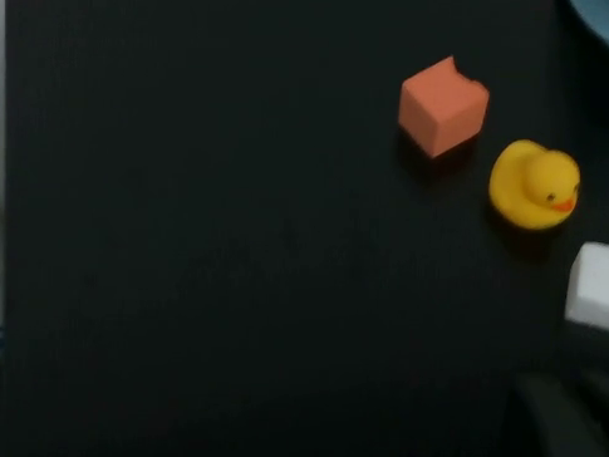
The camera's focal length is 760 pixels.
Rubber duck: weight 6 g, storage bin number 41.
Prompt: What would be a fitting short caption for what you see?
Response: Small toys on a dark surface

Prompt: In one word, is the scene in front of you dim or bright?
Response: Dim

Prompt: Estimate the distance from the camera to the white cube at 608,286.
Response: Roughly 40.8cm.

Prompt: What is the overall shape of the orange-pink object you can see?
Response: It is roughly a cube, with a notch at one of its top corners.

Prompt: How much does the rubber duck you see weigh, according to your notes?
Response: 6 g

